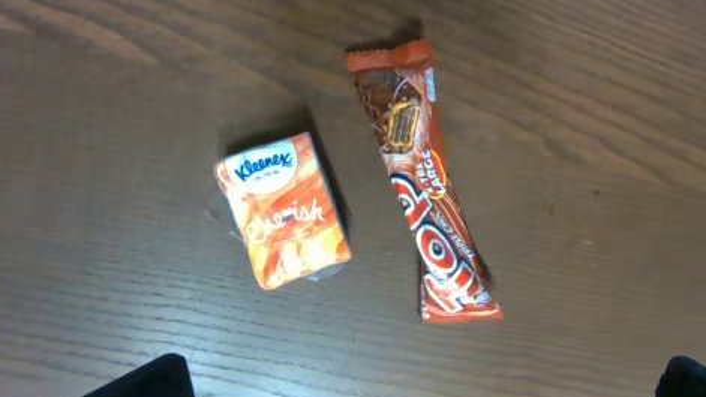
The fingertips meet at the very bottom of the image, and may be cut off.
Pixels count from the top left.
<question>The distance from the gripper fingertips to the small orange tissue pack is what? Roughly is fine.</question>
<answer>19 cm.</answer>
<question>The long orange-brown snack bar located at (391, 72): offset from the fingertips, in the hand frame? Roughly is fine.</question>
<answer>2 cm left / 2 cm up / 21 cm forward.</answer>
